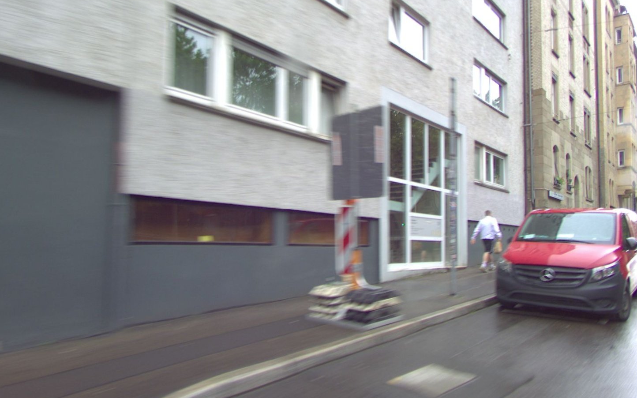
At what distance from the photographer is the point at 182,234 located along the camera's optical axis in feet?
22.6

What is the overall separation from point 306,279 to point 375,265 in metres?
2.40

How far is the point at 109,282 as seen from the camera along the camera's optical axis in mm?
5414

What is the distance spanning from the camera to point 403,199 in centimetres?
1205

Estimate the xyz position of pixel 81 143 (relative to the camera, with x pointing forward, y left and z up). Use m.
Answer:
(5.24, 2.95, 0.67)

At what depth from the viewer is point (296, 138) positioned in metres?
8.40

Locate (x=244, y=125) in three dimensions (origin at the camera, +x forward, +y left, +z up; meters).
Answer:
(7.42, 1.27, 1.20)

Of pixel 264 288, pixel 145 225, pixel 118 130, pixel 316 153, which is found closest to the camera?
pixel 118 130

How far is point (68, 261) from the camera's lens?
5.06 m

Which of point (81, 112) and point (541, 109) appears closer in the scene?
point (81, 112)

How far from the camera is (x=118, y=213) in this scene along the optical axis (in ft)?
18.1

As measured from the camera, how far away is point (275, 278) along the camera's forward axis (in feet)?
25.5

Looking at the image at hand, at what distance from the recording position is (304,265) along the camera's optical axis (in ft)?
27.6

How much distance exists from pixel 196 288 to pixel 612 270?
6.46 metres

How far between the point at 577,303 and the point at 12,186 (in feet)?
26.4

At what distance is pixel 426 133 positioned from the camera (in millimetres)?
15193

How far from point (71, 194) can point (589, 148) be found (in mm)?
30749

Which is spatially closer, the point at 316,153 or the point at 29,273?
the point at 29,273

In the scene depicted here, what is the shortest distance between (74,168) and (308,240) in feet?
16.5

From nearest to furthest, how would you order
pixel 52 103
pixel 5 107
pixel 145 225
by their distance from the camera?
pixel 5 107 → pixel 52 103 → pixel 145 225

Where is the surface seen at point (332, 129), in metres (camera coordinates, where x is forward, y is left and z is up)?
(6.80, -0.20, 1.02)

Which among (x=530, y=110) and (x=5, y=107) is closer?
(x=5, y=107)

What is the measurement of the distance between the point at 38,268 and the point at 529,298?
731cm
